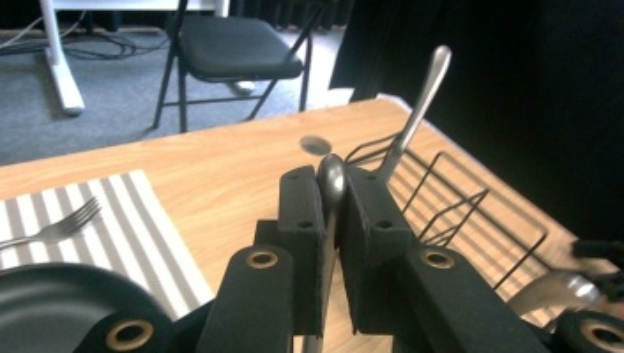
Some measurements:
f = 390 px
What is the depth value of the silver fork near (15,237)? Round it. Use a full sentence.
From where the picture was taken, the silver fork near (15,237) is about 0.3m away.
Check whether the distance from the camera to the surface at (285,27) exceeds 5m. (Y/N)
N
Depth reading at the surface at (400,45)? Round it. Use a full sentence.
Seen from the camera, the surface at (400,45) lies at a depth of 1.6m.
Which one is more in the foreground, the surface at (525,34) or the surface at (136,30)? Use a full sentence.
Between the surface at (136,30) and the surface at (525,34), the nearer to the camera turns out to be the surface at (525,34).
Depth estimate for the surface at (128,299), please. Round it. Use a full sentence.
From the viewpoint of this photo, the surface at (128,299) is 0.3m away.
How far is the surface at (536,22) from where the picture was taken? Round it. Use a full sentence.
Seen from the camera, the surface at (536,22) lies at a depth of 1.3m.
Estimate how far from the lens the surface at (570,62) is. Round it. Use a full sentence.
The z-distance from the camera to the surface at (570,62) is 1.2m.
Find the real distance, not the image one, between the surface at (525,34) and the silver fork near (15,237). Round it. Use a full sentence.
The segment joining the surface at (525,34) and the silver fork near (15,237) has a length of 1.5m.
